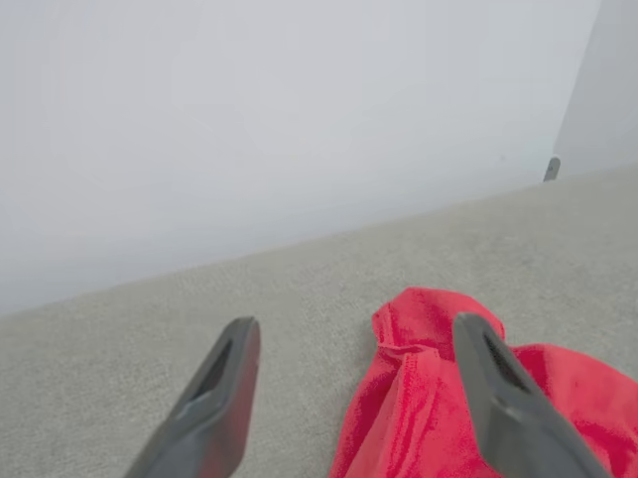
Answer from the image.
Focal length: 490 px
In the real scene, the spot at pixel x=224, y=145 and the spot at pixel x=523, y=410 are separated by 48.3 cm, point to point.
In the real scene, the spot at pixel x=281, y=409 and the spot at pixel x=420, y=78 are separated by 43.1 cm, point to point.
In the real scene, the spot at pixel x=193, y=74 and the spot at pixel x=56, y=212 are separated by 18.6 cm, point to point.
The camera is separated from the spot at pixel x=193, y=74 by 47.1 cm.
